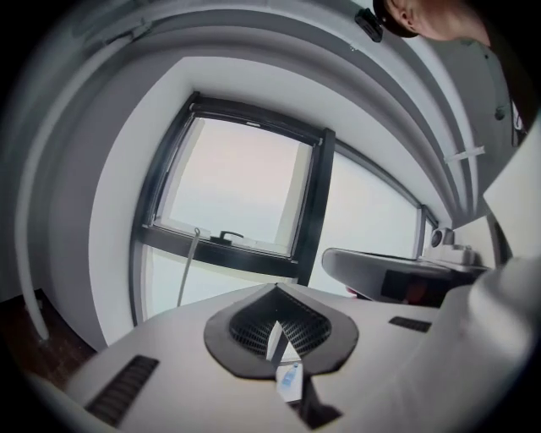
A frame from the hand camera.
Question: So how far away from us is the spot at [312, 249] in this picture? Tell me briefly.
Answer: The depth of the spot at [312, 249] is 24.8 inches.

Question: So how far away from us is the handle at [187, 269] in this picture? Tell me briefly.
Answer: The depth of the handle at [187, 269] is 19.5 inches.

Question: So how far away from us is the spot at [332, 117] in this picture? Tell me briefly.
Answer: The depth of the spot at [332, 117] is 23.1 inches.

